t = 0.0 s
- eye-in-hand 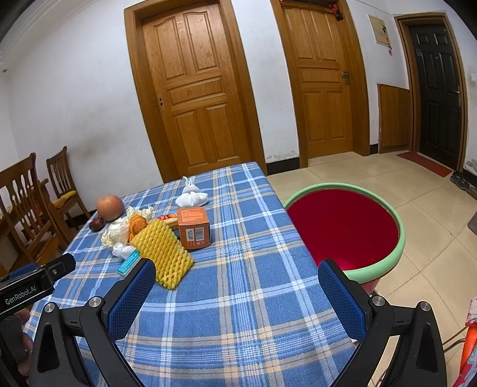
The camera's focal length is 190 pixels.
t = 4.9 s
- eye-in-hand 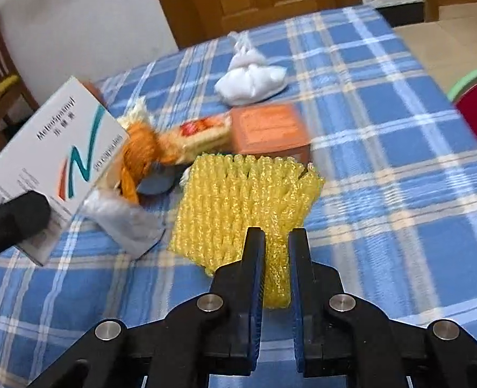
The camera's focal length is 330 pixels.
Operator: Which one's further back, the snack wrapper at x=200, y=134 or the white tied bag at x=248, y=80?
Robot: white tied bag
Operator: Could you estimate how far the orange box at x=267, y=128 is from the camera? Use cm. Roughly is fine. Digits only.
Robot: 20
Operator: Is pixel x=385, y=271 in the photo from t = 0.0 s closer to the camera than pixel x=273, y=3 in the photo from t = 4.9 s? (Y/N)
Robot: Y
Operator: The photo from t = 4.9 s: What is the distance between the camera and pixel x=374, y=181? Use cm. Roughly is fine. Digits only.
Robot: 20
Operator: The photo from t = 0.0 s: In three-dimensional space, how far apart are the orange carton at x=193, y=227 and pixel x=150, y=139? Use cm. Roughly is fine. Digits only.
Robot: 156
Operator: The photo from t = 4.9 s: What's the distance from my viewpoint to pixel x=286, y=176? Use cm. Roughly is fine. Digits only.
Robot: 13
